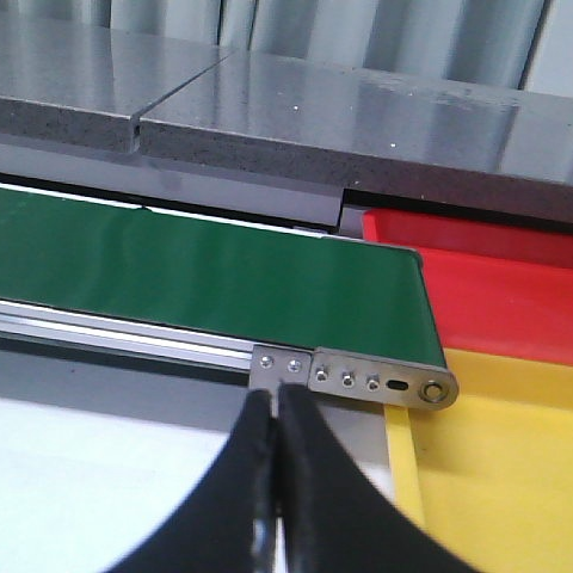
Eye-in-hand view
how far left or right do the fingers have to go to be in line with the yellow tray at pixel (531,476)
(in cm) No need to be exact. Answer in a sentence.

In the left-right direction, the yellow tray is displaced from the claw by 15 cm to the right.

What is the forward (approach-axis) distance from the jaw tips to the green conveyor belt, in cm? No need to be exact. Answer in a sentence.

The forward offset of the green conveyor belt from the gripper's fingertips along the approach axis is 26 cm.

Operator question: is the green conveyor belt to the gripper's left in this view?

Yes

